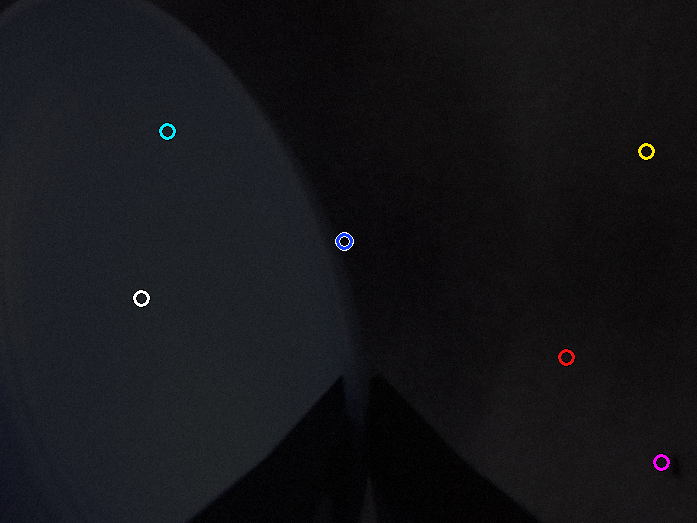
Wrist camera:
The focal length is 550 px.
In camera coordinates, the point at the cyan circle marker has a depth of 152 mm.
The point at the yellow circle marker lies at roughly 138 mm from the camera.
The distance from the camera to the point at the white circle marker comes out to 178 mm.
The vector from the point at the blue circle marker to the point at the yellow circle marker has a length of 88 mm.
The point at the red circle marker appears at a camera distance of 146 mm.
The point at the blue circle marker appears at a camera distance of 175 mm.
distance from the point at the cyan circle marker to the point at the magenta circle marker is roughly 154 mm
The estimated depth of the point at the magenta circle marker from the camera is 137 mm.
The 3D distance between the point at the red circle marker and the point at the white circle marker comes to 129 mm.
